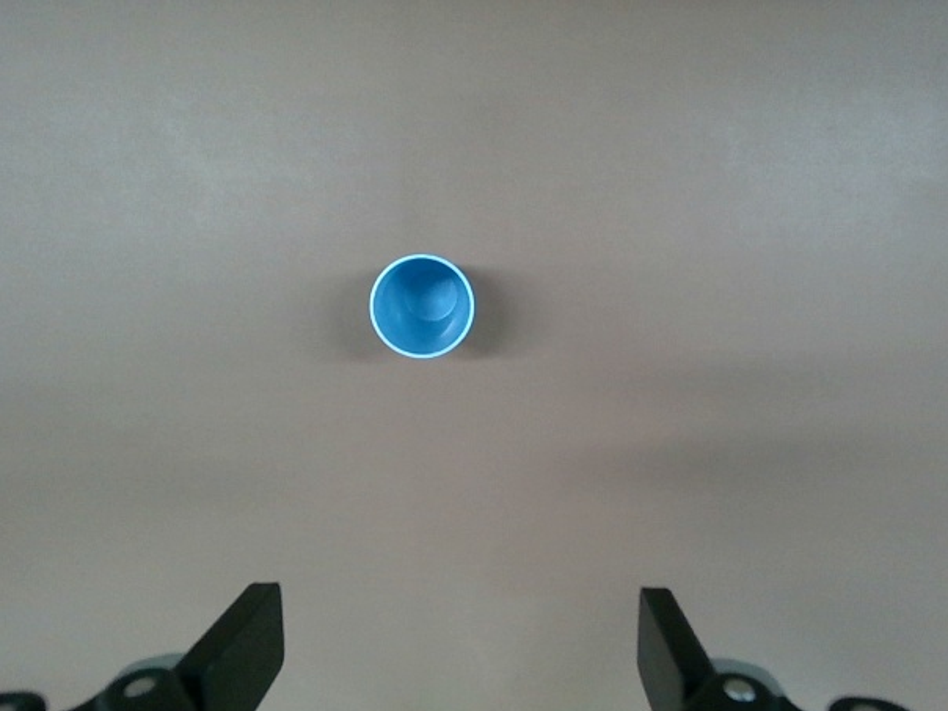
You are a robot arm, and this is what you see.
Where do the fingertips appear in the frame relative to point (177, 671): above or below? Above.
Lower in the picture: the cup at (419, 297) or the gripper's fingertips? The gripper's fingertips.
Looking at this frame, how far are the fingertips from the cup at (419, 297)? Around 16.5 in.
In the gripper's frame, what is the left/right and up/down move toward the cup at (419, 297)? 2.5 in left, 3.5 in up.
